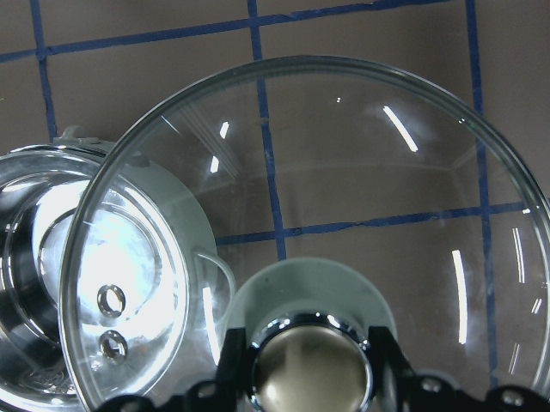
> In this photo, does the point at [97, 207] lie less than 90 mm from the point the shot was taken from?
Nope
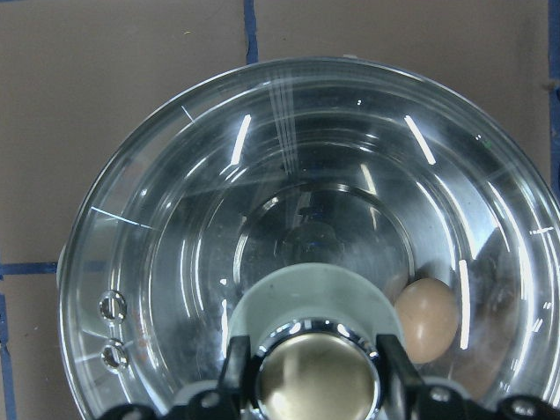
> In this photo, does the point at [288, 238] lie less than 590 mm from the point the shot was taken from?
Yep
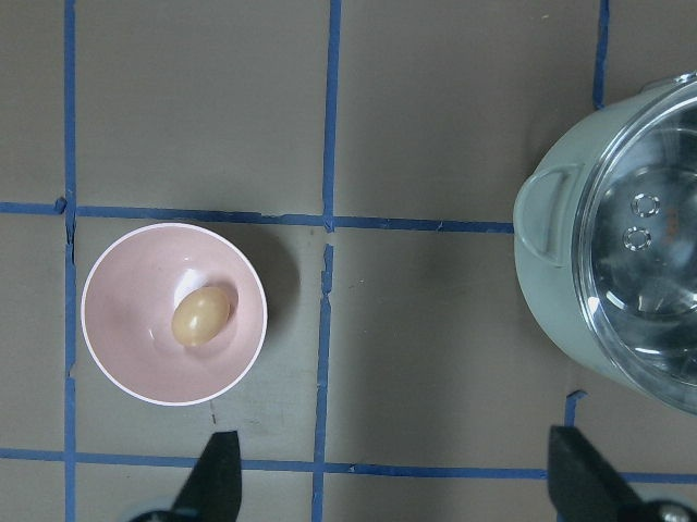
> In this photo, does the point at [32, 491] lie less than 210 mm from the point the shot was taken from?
Nope
